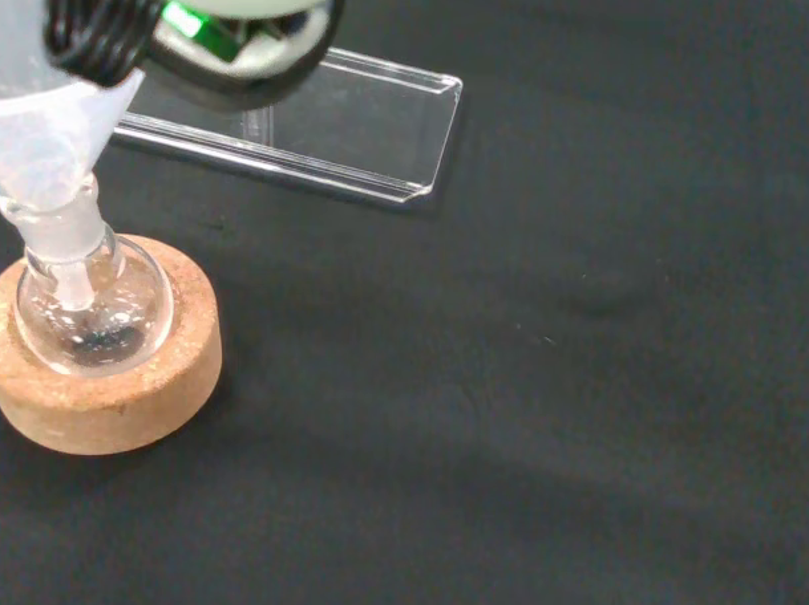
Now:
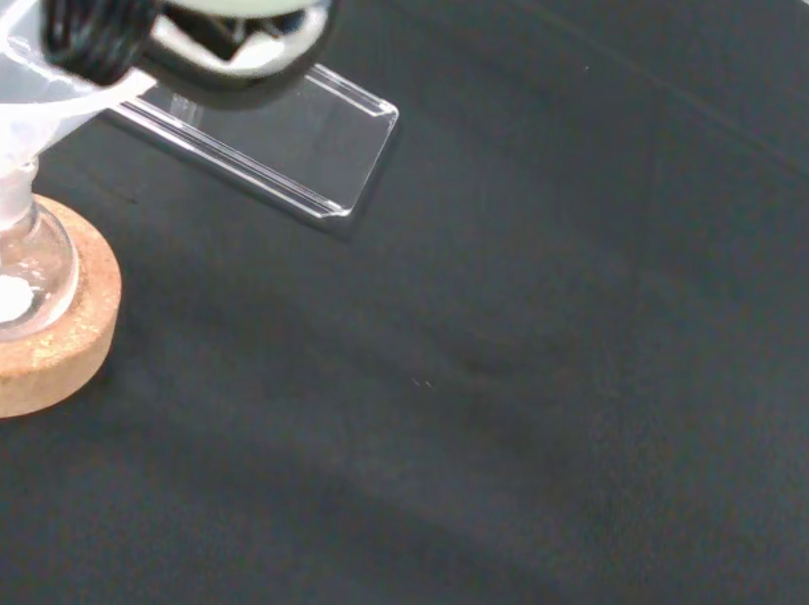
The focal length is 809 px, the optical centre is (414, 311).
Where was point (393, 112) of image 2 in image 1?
[457, 83]
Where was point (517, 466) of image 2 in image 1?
[664, 404]
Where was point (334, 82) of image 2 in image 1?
[391, 71]
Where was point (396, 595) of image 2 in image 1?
[557, 557]
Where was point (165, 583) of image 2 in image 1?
[315, 580]
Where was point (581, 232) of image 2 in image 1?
[685, 154]
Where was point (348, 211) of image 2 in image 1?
[429, 188]
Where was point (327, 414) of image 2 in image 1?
[447, 389]
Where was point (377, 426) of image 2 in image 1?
[502, 391]
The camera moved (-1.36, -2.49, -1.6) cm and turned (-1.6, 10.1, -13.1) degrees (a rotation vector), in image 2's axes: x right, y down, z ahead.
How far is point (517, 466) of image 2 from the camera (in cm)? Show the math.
In image 1: (664, 404)
Lens distortion: small
With the camera's turn undone = (664, 404) rotated by (1.6, -10.1, 13.1) degrees = (491, 415)
Parallax in y = 415 - 466 = -51 px
Pixels from centre = 415 - 311 = 104 px
Depth = (focal length · move down - pixels from centre · move ahead) / parallax = (809 · (-2.49) - 104 · (-1.6)) / (-51) = (-2014.41 - (-166.4)) / (-51) = -1848.01 / (-51) = 36.2 cm
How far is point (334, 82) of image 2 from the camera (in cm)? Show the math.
In image 1: (391, 71)
Lens distortion: small
With the camera's turn undone = (391, 71) rotated by (1.6, -10.1, 13.1) degrees = (306, 27)
Parallax in y = 27 - 82 = -55 px
Pixels from centre = 27 - 311 = -284 px
Depth = (focal length · move down - pixels from centre · move ahead) / parallax = (809 · (-2.49) - (-284) · (-1.6)) / (-55) = (-2014.41 - 454.4) / (-55) = -2468.81 / (-55) = 44.9 cm
